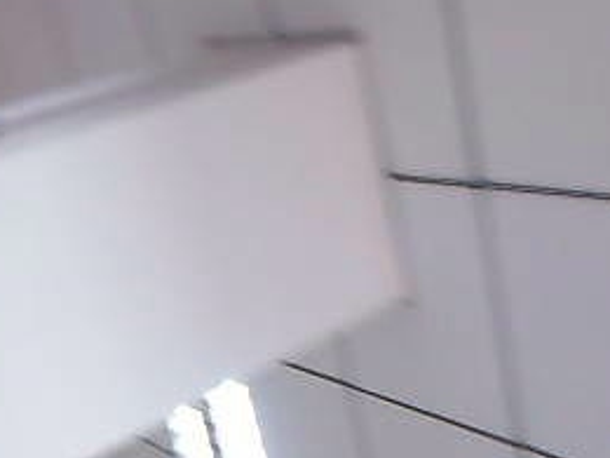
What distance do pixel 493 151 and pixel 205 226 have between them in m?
0.53

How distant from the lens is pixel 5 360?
1.71 metres

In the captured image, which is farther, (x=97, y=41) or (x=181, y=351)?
(x=97, y=41)

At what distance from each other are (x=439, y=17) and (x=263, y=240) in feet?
1.69

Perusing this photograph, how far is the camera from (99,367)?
1.82 meters

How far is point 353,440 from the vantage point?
2589mm

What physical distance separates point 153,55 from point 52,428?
1.18 metres

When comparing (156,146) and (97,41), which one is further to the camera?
(97,41)

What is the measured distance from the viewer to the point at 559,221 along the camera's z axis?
183.4cm

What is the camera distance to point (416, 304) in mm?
2214

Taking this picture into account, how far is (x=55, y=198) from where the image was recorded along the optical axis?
1.75 metres

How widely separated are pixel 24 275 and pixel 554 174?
0.90m

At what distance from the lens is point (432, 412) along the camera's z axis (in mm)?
2295

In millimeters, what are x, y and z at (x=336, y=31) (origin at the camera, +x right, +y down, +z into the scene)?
(63, -388, 2118)

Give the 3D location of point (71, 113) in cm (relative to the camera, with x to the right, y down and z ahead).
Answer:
(-42.5, -20.9, 196.0)

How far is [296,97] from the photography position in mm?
2021

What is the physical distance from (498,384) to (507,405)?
0.155ft

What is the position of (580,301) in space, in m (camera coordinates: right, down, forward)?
(0.483, 0.128, 1.860)

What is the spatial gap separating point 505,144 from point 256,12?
692mm

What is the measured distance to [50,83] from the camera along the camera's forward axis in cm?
317.2
